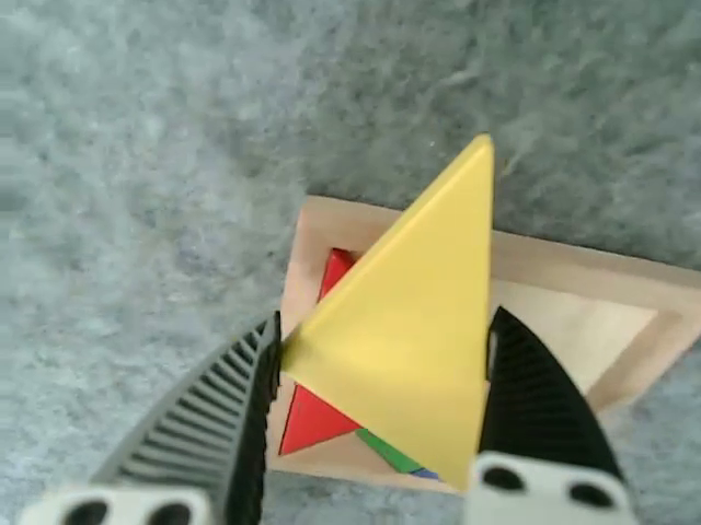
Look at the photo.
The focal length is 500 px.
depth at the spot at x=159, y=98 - 107 millimeters
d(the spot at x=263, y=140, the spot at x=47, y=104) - 48 millimeters
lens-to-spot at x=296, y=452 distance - 179 millimeters
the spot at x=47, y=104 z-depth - 109 millimeters
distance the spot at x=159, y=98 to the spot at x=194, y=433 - 69 millimeters
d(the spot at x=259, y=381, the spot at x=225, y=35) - 69 millimeters
